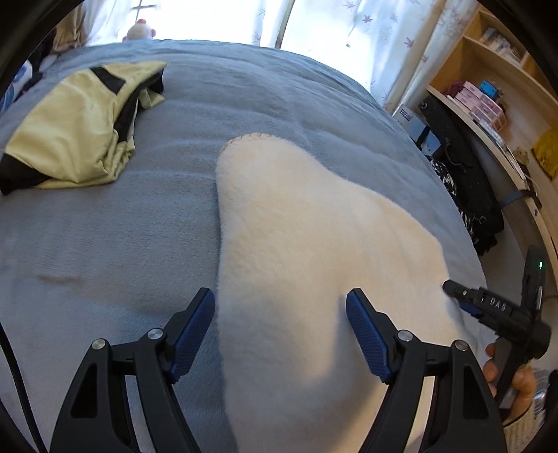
How far back from the lens is the spot at (370, 80)?
a) 256 cm
b) 147 cm
c) 446 cm
d) 84 cm
Answer: d
How far back from the lens is the spot at (344, 323)?
a) 27 cm
b) 18 cm
c) 11 cm
d) 7 cm
Answer: c
How far back from the lens is the spot at (396, 308)?
a) 9 cm
b) 15 cm
Answer: b
How far back from the lens is the spot at (162, 151)?
a) 36 cm
b) 23 cm
c) 56 cm
Answer: b
How far back from the lens is the spot at (316, 349)?
a) 6 cm
b) 2 cm
c) 10 cm
d) 3 cm
Answer: c
How far back from the lens is the spot at (231, 262)?
a) 28 cm
b) 60 cm
c) 13 cm
Answer: c
What's the distance from my viewpoint to the spot at (273, 256)?
a) 42 cm
b) 7 cm
c) 23 cm
d) 12 cm
Answer: d
